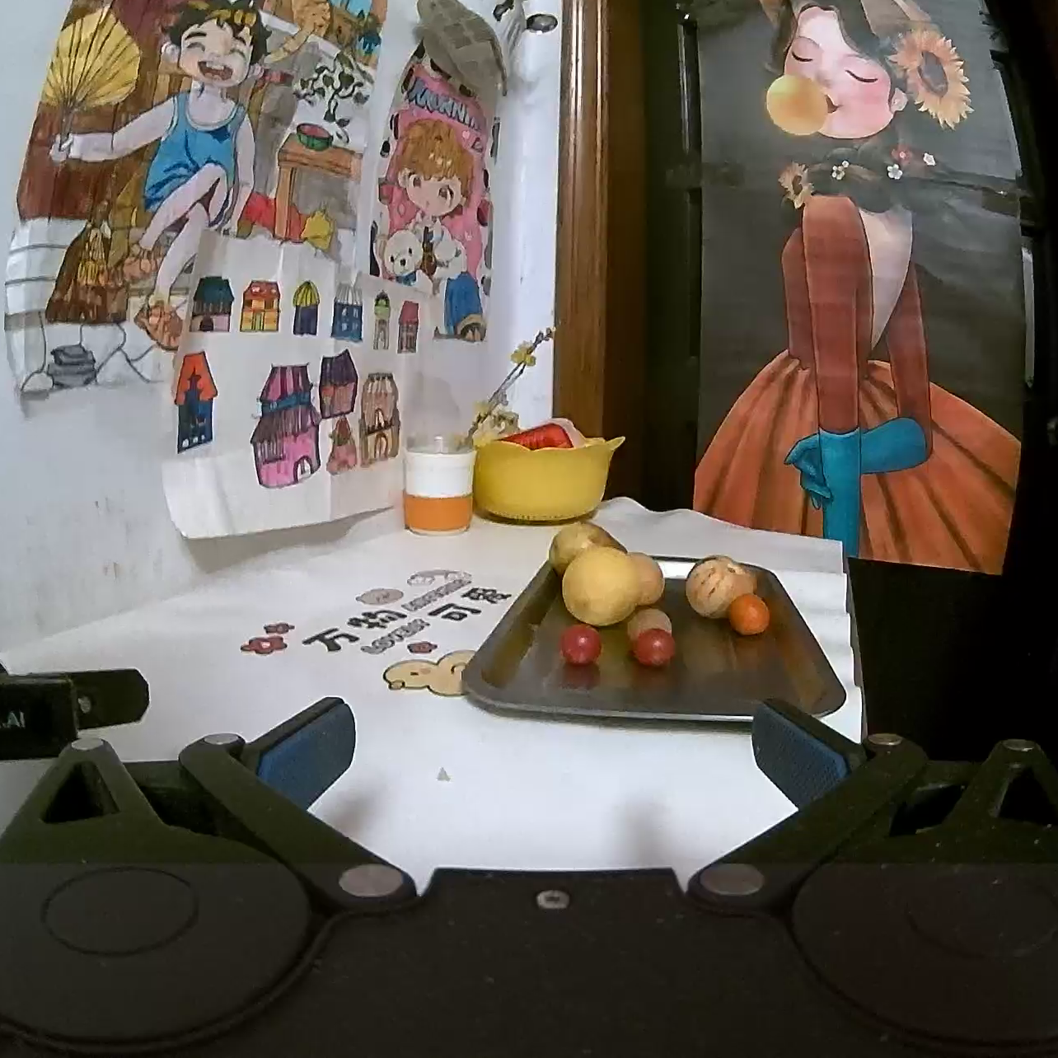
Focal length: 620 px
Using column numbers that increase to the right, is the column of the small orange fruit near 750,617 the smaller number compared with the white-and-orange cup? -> no
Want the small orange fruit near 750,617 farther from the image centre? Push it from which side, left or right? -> left
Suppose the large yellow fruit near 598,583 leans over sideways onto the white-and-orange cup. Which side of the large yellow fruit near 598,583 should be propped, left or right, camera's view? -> left
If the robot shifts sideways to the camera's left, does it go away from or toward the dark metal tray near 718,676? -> away from
